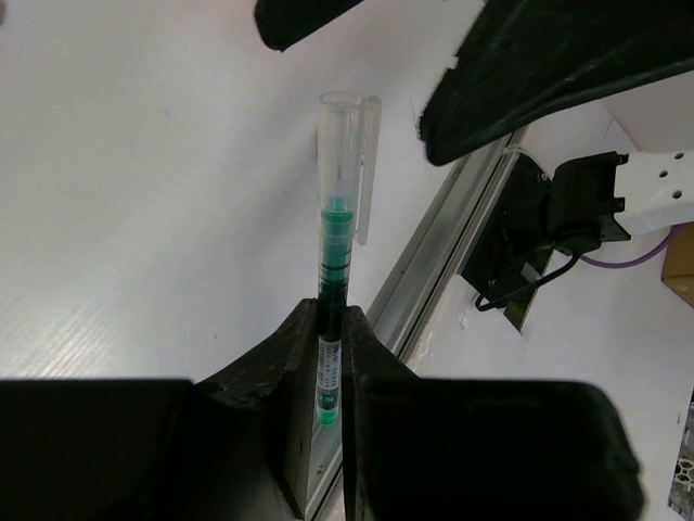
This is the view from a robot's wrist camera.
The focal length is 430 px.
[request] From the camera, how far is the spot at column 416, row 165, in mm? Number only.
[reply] 479
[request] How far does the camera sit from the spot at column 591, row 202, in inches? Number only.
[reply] 15.5
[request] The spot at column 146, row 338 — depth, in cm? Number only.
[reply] 33.5
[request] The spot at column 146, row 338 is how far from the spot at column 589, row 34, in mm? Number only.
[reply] 341
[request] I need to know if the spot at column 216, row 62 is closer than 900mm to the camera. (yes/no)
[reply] Yes.
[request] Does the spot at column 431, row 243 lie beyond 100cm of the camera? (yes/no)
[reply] No.
